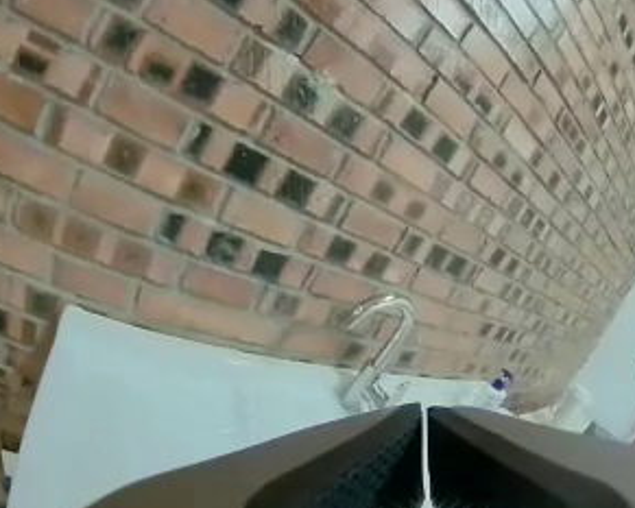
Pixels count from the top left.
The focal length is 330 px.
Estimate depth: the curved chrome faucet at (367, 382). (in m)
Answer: 0.610 meters
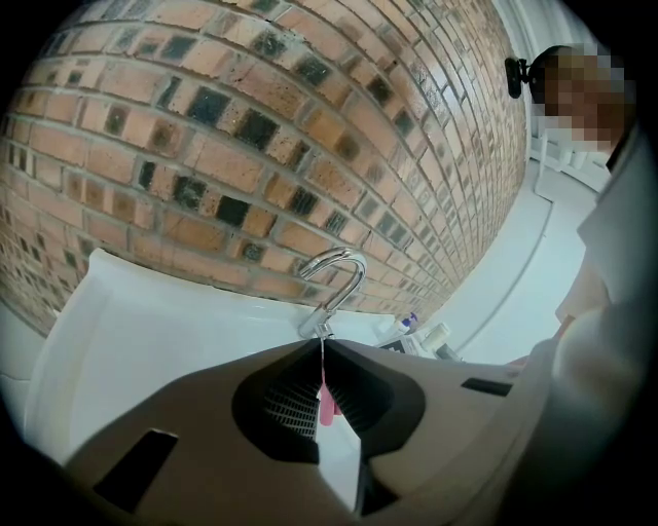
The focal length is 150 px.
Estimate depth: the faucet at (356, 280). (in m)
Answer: 0.308 meters
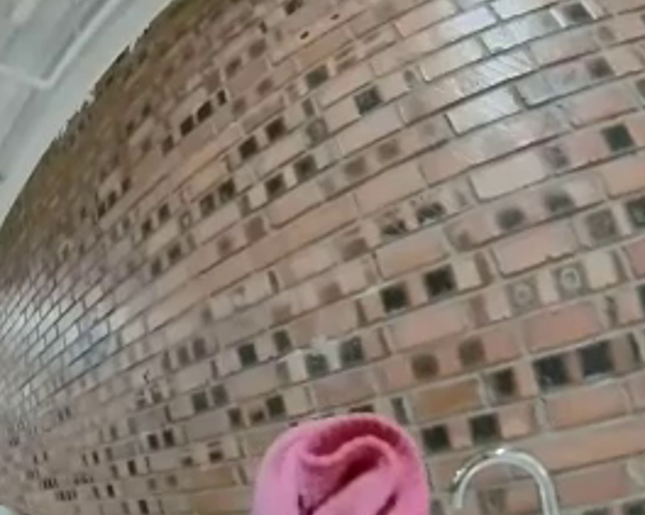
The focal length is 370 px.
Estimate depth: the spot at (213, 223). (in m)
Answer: 0.862 meters
